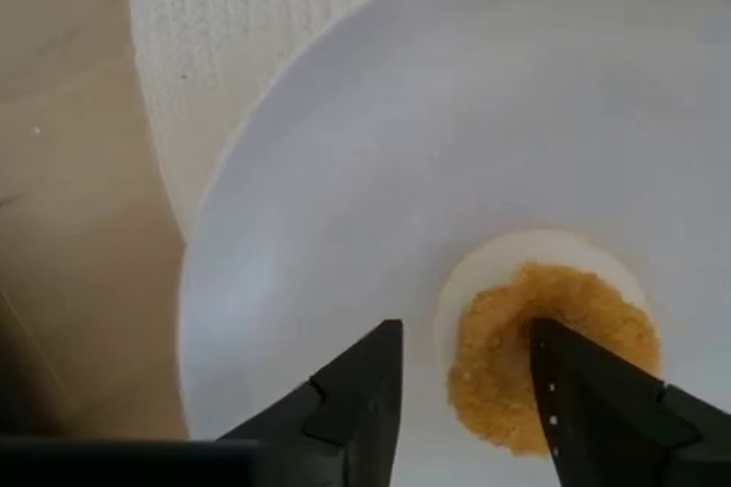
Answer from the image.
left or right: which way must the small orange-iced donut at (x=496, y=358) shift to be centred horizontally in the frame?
Left
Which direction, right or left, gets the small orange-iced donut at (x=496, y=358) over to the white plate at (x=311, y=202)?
Left
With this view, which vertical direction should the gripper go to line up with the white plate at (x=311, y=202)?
Up
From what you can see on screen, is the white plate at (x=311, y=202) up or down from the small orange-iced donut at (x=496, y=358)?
Up
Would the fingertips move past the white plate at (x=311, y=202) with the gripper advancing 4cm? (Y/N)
Y
